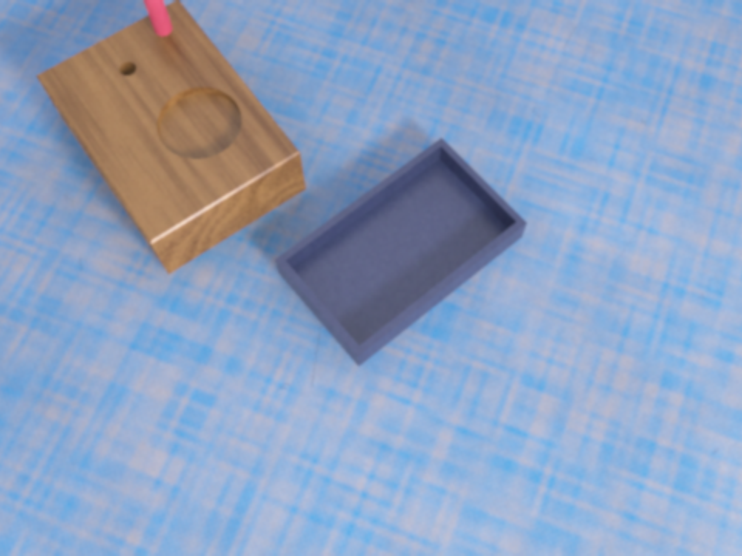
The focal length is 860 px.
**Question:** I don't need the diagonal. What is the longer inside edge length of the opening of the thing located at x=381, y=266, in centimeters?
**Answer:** 6

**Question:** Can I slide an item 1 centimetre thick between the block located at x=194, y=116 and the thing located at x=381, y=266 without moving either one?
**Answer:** Yes

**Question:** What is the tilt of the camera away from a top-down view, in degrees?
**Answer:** 23

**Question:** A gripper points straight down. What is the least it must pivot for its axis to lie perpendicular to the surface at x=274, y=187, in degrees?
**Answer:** 90

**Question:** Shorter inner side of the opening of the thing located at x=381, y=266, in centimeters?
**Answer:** 4

